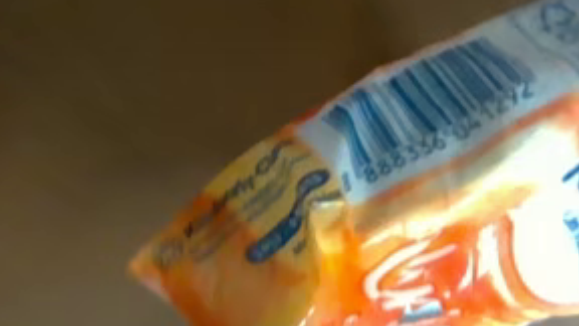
Question: How big is the blue barcode along its longest side? Roughly is fine. Answer in a sentence.
Answer: Based on the photo, the length of the blue barcode is estimated at 26 mm.

Question: Find the distance between the orange packet and the camera. Roughly is fine. Answer in a sentence.
Answer: The z-distance from the camera to the orange packet is 81 mm.

Question: Determine the distance from the orange packet located at (435, 220) to the blue barcode located at (407, 113). Roughly is fine. Answer in a sentence.
Answer: Taking depth into account, the orange packet located at (435, 220) and the blue barcode located at (407, 113) are 14 mm apart.

